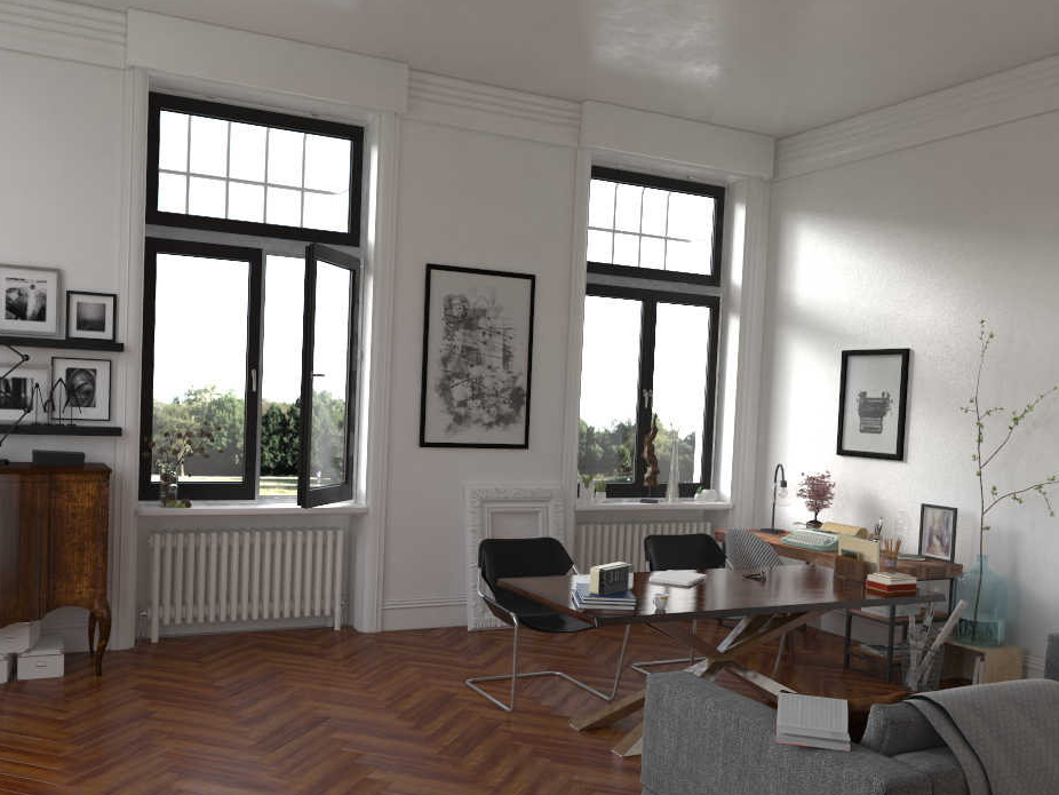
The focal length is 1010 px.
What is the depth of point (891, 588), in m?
5.594
